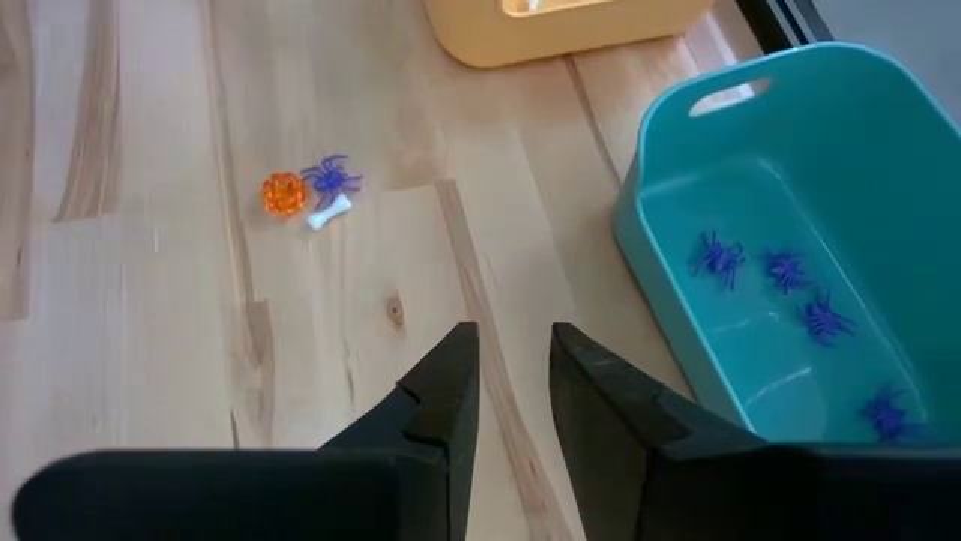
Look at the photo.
Measured at the fingertips, my distance to the teal bin at (781, 256) is 0.229 m.
